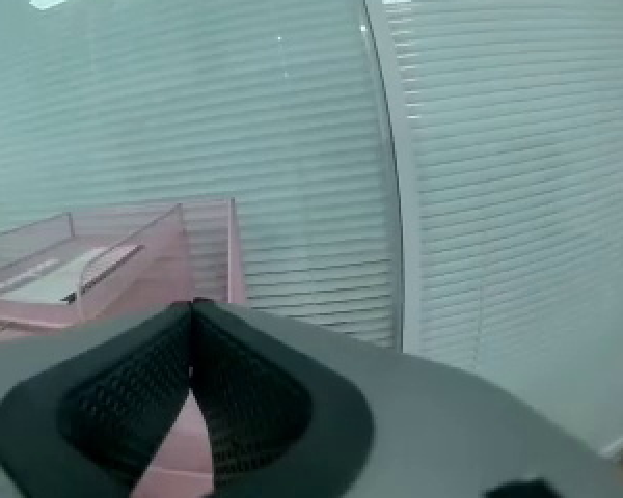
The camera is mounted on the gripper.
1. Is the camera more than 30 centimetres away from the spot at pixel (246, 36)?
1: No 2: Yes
2: Yes
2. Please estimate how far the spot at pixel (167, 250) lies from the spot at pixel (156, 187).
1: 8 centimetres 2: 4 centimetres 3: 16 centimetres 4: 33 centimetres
3: 16 centimetres
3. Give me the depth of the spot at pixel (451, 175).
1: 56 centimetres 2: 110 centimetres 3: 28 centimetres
1: 56 centimetres
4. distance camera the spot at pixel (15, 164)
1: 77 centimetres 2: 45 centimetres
2: 45 centimetres
